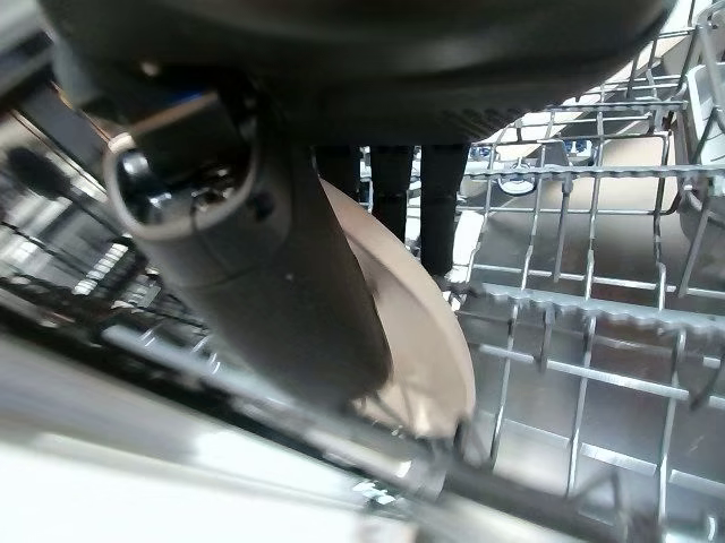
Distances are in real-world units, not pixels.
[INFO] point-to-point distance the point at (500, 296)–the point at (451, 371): 7.7 cm
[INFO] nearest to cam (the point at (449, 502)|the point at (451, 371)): The point at (451, 371)
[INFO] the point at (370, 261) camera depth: 9.1 cm
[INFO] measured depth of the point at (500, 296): 17.1 cm
